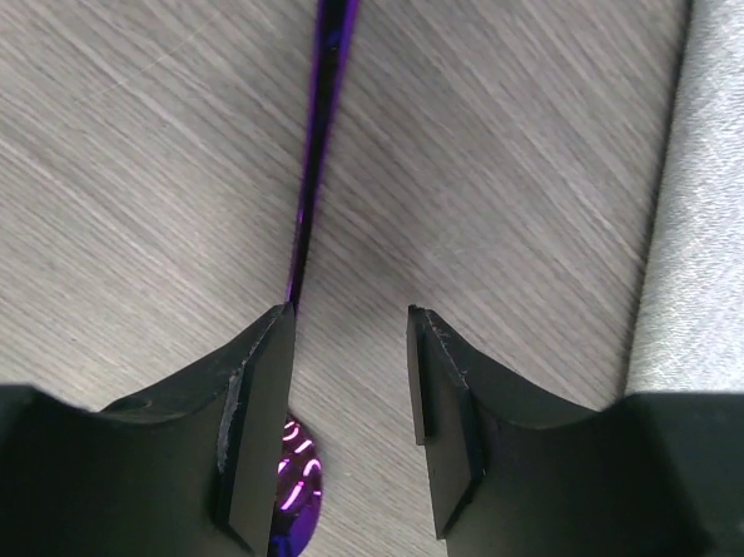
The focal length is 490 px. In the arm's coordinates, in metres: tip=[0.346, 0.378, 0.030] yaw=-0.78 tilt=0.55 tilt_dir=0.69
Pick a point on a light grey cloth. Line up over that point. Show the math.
Light grey cloth: pixel (698, 334)
Where the gripper would land: (350, 303)
Offset right in the image: about 0.115 m
Offset up in the image: about -0.009 m
Image right, in the arm's axes = (cos(yaw), sin(yaw)) = (cos(-0.78), sin(-0.78)) = (0.711, -0.703)
Image up, in the arm's axes = (-sin(yaw), cos(yaw)) = (0.703, 0.711)
Move = offset right * image right + offset up * image up = 0.115 * (0.711, -0.703) + (-0.009) * (0.703, 0.711) = (0.075, -0.087) m
Target = tip + move = (0.346, 0.378) + (0.075, -0.087) = (0.421, 0.291) m
Length of the move = sqrt(0.075^2 + (-0.087)^2) = 0.115 m
Lined up before moving (within 0.02 m)? 0.115 >= 0.02, so no
